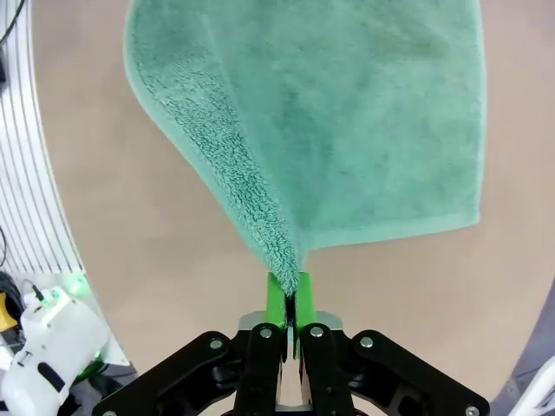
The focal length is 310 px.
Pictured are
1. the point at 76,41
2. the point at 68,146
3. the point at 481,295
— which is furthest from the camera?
the point at 481,295

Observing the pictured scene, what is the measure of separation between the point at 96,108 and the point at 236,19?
15.1 centimetres

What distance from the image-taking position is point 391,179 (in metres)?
0.264

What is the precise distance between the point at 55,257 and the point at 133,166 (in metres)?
0.380

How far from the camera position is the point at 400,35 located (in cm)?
21.5

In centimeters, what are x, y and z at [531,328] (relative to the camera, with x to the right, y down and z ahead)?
(38.1, 17.3, 34.2)

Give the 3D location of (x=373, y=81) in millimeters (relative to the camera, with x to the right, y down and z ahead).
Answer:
(77, -107, 232)

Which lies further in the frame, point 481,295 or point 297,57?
point 481,295

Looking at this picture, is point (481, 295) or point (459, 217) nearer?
point (459, 217)

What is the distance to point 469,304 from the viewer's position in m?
0.320

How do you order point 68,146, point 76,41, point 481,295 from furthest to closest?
1. point 481,295
2. point 68,146
3. point 76,41

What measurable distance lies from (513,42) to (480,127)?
0.098 meters

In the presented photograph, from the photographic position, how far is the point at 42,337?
0.405 meters

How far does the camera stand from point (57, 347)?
41.2 cm

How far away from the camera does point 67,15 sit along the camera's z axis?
0.211 metres

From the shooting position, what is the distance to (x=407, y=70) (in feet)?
0.743

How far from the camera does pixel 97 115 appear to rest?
0.251m

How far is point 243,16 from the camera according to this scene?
21.6 centimetres

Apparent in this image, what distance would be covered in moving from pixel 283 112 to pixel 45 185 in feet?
1.438

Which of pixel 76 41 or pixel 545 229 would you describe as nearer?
pixel 76 41

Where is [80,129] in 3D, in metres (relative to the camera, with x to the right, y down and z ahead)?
(-0.193, -0.082, 0.256)

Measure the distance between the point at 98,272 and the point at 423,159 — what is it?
362mm

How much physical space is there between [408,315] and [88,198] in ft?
1.215
